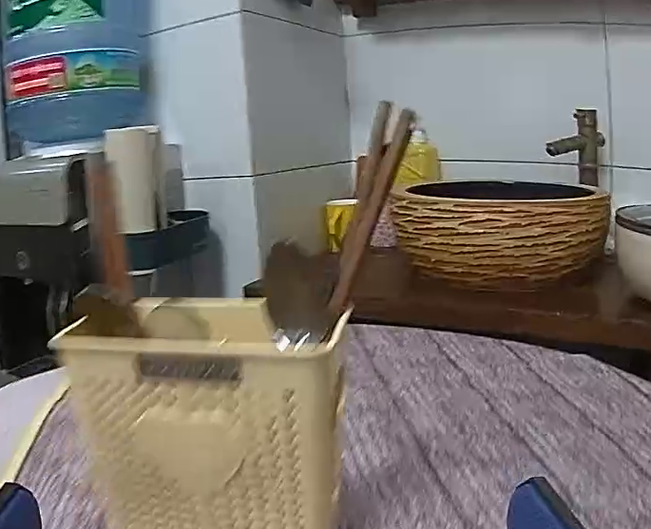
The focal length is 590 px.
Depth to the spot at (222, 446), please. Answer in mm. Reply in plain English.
The camera is separated from the spot at (222, 446) by 261 millimeters.

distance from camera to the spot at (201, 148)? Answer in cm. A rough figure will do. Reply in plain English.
The camera sees the spot at (201, 148) at a depth of 104 centimeters.

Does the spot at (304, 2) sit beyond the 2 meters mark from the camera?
no

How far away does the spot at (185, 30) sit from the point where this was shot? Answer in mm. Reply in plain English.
The spot at (185, 30) appears at a camera distance of 999 millimeters.

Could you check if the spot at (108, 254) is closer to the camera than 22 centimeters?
no

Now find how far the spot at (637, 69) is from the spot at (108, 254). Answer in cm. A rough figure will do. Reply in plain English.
The estimated distance from the spot at (637, 69) to the spot at (108, 254) is 110 centimeters.

